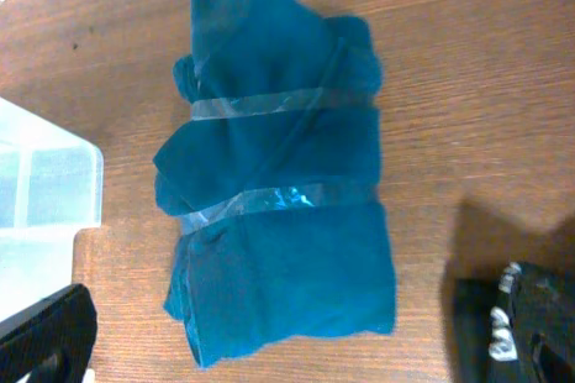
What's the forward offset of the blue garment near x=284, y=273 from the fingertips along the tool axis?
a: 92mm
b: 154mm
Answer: a
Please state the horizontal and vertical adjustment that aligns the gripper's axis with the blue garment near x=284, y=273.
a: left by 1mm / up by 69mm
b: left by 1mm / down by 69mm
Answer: b
